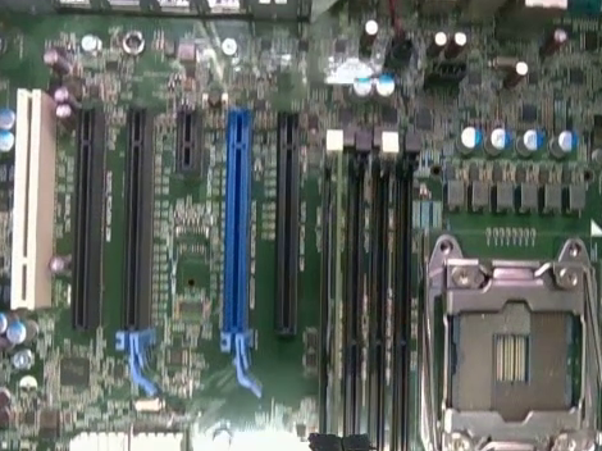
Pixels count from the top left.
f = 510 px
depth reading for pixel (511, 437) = 0.203 m
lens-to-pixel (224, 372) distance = 0.210 m
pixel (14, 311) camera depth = 0.210 m
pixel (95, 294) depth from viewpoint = 0.211 m
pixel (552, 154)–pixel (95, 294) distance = 0.205 m
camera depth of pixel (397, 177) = 0.214 m
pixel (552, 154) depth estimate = 0.219 m
